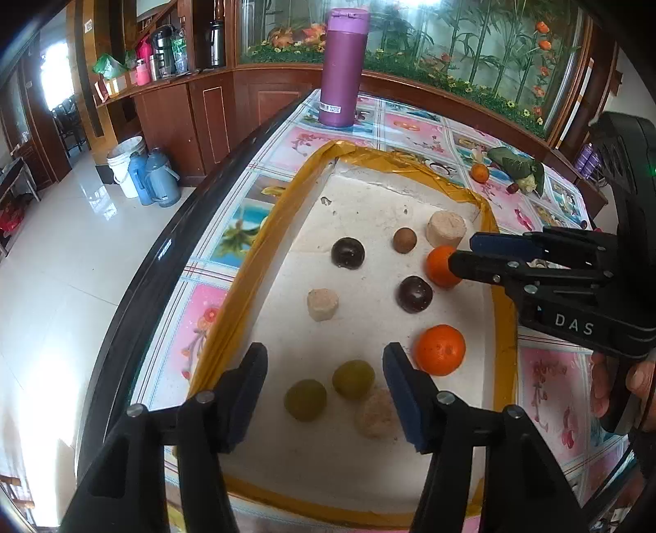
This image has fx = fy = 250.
From the look of it, the spot at pixel (386, 311) is 0.184 metres from the camera.
Weighing the spot at pixel (315, 129) against the tray at (262, 242) for camera distance, the nearer is the tray at (262, 242).
The photo places the spot at pixel (444, 233) at a depth of 0.203 metres.
Measured point to point, the spot at pixel (365, 401) and the tray at (262, 242) are 0.116 metres apart.
In the real scene, the spot at pixel (148, 226) and the spot at pixel (311, 213) are separated by 1.438 metres, point to point.
